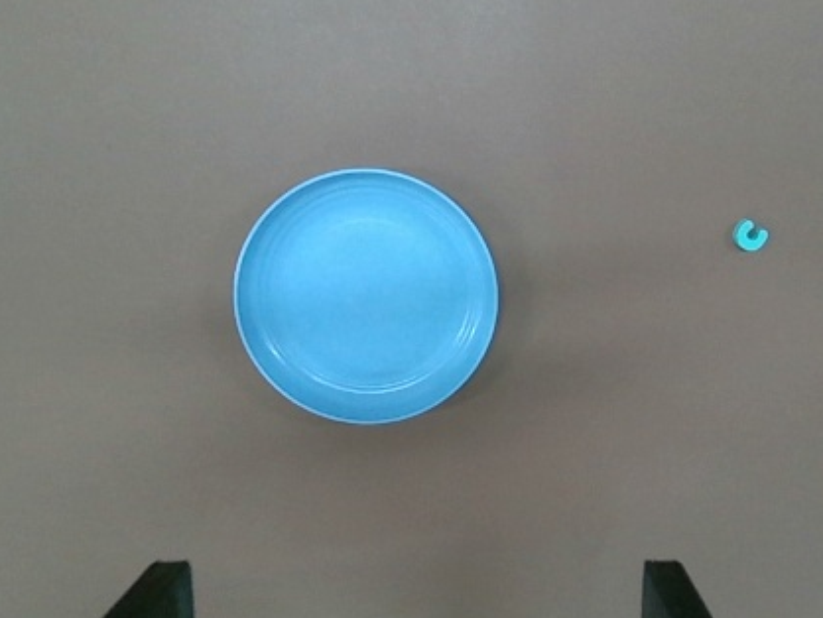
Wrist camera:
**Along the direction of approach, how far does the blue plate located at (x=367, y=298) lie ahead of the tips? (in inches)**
17.2 inches.

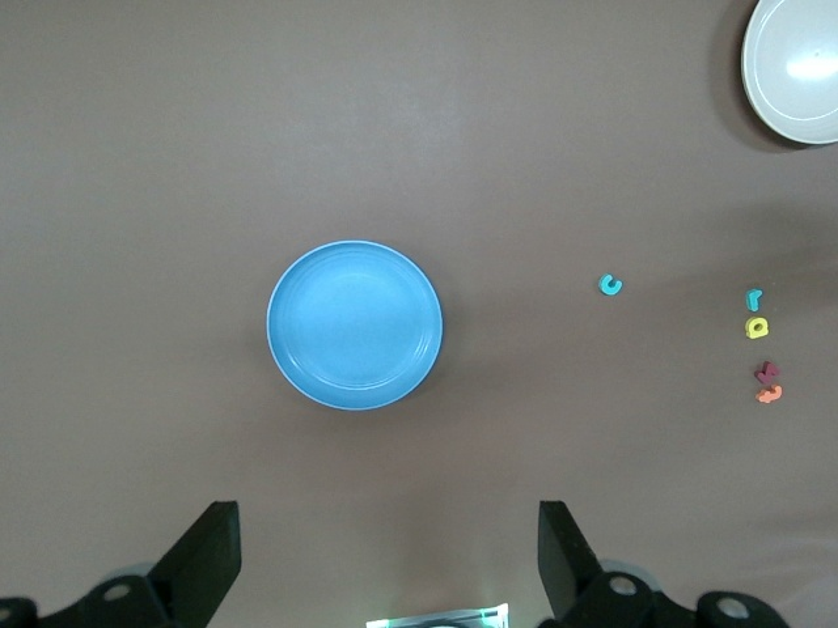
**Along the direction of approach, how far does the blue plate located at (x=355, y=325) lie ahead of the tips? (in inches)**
17.2 inches.

